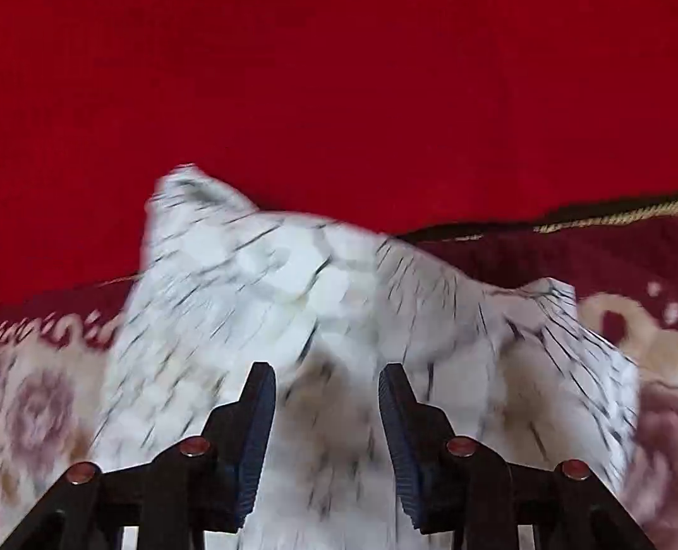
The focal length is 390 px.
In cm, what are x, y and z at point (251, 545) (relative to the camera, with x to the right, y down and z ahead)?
(-3.1, 10.3, 11.8)

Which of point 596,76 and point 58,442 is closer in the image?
point 596,76

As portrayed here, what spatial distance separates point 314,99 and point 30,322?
50.8cm

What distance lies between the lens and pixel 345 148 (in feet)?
0.94

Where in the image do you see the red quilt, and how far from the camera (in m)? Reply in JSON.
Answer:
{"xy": [347, 45], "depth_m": 0.253}

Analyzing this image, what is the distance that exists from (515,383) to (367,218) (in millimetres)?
186

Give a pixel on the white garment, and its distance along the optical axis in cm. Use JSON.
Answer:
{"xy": [316, 305], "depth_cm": 16.3}

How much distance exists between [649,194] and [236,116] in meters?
0.35

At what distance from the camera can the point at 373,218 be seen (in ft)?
0.98

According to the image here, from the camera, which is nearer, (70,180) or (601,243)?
(601,243)

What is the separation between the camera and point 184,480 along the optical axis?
2.54 inches

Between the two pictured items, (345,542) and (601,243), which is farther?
(601,243)

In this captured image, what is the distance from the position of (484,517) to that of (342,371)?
0.319 ft

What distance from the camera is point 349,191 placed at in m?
0.30

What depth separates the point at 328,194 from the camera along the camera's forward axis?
304mm

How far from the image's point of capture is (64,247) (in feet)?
1.38

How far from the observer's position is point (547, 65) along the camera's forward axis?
22.0cm

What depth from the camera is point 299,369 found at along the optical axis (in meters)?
0.15

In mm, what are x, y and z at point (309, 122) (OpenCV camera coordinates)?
(-22, -119, 286)
